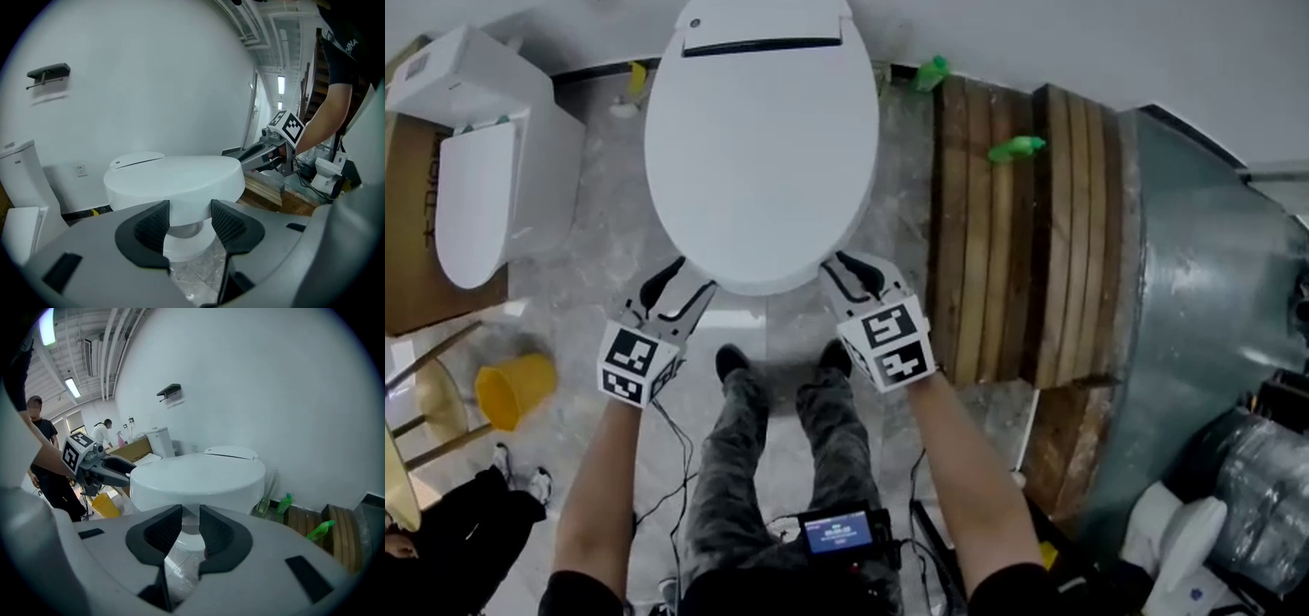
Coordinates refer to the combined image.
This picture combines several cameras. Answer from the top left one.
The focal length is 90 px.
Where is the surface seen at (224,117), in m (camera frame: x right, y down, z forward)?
(0.449, -0.509, 1.187)

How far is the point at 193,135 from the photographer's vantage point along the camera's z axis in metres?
0.930

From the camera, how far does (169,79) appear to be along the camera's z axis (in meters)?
0.574

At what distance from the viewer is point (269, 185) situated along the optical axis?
0.938m

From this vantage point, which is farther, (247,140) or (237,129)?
(247,140)

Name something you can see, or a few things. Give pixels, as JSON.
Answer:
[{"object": "lid", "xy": [175, 177]}]

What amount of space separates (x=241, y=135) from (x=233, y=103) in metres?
0.798

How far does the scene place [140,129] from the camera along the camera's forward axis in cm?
58.4

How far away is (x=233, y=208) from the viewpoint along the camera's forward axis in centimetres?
7.0

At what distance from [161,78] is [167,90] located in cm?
10.2

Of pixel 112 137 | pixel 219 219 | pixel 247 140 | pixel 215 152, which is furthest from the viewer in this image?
pixel 247 140

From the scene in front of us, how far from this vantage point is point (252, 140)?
2.511 metres

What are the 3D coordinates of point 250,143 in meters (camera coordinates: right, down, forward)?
(1.707, -0.321, 2.382)

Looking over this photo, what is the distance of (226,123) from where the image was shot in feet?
4.138

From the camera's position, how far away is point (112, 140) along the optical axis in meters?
0.482

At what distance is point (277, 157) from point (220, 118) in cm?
109.0

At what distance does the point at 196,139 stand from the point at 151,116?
531 mm

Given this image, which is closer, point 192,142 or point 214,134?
point 192,142
